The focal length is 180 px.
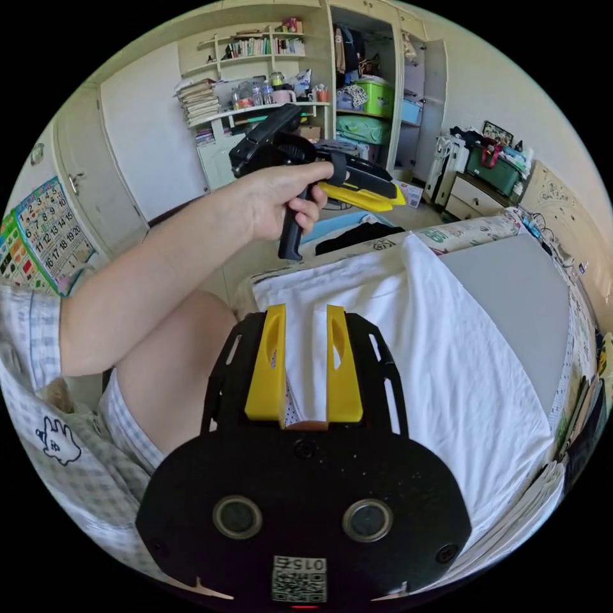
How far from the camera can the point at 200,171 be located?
2056 millimetres

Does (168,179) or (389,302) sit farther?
(168,179)

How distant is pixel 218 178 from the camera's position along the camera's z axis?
177.4 centimetres

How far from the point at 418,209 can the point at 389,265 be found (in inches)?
100.80

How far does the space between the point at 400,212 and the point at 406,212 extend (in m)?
0.107

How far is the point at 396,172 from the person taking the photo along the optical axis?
2.549m

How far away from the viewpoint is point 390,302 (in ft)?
1.204

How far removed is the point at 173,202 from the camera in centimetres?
226.3

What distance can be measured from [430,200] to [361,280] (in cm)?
289.7

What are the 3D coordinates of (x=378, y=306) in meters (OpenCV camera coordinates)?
(0.148, -0.014, 0.364)

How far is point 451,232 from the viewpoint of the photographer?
2.034 ft

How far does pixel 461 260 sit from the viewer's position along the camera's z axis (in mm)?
479

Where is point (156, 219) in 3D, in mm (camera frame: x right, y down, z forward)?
(-2738, -1699, 2329)

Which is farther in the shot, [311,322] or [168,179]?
[168,179]

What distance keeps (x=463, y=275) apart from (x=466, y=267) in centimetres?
5.3

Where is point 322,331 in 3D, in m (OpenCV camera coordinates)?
(0.028, 0.033, 0.339)

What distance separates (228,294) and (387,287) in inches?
51.92

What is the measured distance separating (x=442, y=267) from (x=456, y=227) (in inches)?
22.70

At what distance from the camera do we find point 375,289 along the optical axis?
38.2 centimetres

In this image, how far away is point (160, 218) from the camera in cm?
236.3

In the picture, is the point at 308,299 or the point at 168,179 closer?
the point at 308,299
